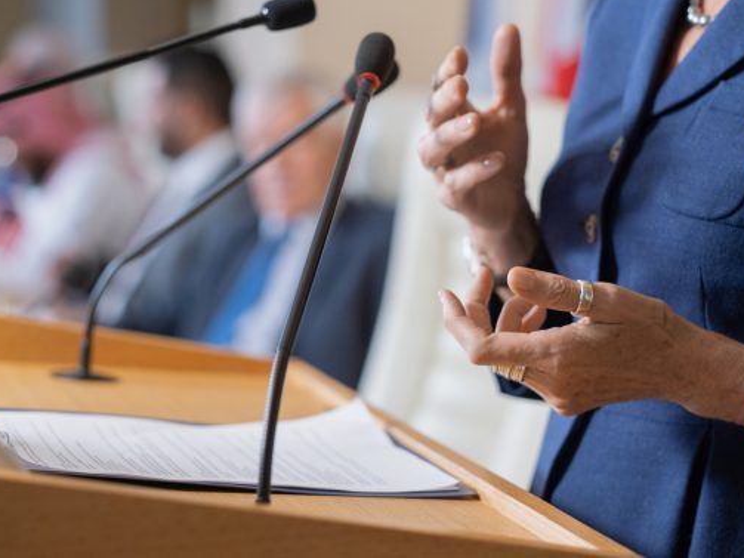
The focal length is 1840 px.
### farther from camera: the curved microphone arm at pixel (176, 225) than the white paper at pixel (221, 449)? True or false?
true

### I'd like the distance from the camera to point (701, 390).
1.13 m

### Say the depth of point (303, 6).
1.33 m

### What's the camera's distance to point (719, 33)?
1.27 m

### What's the distance from my viewpoint to point (661, 96)?
1.30 m

### Calculate the distance from the white paper at pixel (221, 449) to point (303, 6).
0.34 m

